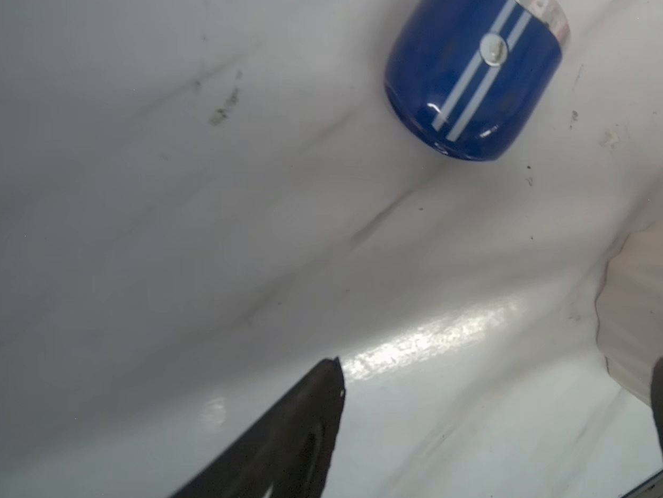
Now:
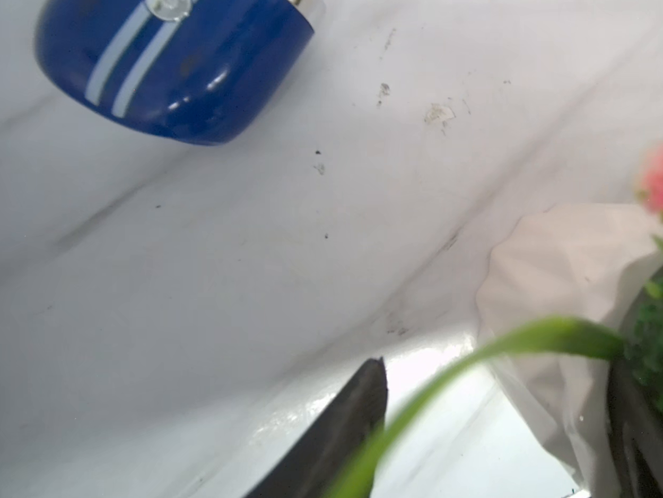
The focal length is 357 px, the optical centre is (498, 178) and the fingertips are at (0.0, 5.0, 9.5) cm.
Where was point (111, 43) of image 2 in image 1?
[457, 83]
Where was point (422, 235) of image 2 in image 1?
[594, 239]
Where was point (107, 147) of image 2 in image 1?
[391, 158]
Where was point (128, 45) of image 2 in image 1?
[467, 85]
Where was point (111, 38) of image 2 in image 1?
[457, 79]
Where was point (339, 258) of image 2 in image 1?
[540, 256]
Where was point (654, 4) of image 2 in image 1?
out of view
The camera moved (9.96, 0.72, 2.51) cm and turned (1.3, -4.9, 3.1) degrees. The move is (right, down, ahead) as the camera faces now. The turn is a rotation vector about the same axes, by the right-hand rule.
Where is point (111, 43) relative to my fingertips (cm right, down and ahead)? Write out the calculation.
Same point in image 1: (457, 83)
Lens distortion: small
Without the rotation = (457, 83) rotated by (-1.3, 4.9, -3.1) degrees = (483, 94)
Disparity in x = 483 − 111 = 372 px
Pixels from centre = 483 − 498 = -15 px
Depth = (focal length × move right − pixels from centre × move ahead) / disparity = (357 × 9.96 − (-15) × 2.51) / 372 = (3555.72 − (-37.65)) / 372 = 3593.37 / 372 = 9.7 cm
Right of the camera ≈ -10.5 cm
Down from the camera ≈ -3.4 cm
Offset = (right, down, depth) − fingertips = (-10.5, -3.4, 9.7) − (0.0, 5.0, 9.5) = (-10.5, -8.4, 0.2) cm
Between the fingers? no
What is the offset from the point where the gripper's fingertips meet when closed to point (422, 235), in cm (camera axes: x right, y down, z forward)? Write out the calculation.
Same point in image 1: (594, 239)
Lens distortion: small
Without the rotation = (594, 239) rotated by (-1.3, 4.9, -3.1) degrees = (632, 243)
Disparity in x = 632 − 422 = 210 px
Pixels from centre = 632 − 498 = 134 px
Depth = (focal length × move right − pixels from centre × move ahead) / disparity = (357 × 9.96 − 134 × 2.51) / 210 = (3555.72 − 336.34) / 210 = 3219.38 / 210 = 15.3 cm
Right of the camera ≈ -3.2 cm
Down from the camera ≈ 2.3 cm
Offset = (right, down, depth) − fingertips = (-3.2, 2.3, 15.3) − (0.0, 5.0, 9.5) = (-3.2, -2.7, 5.8) cm
Between the fingers? no
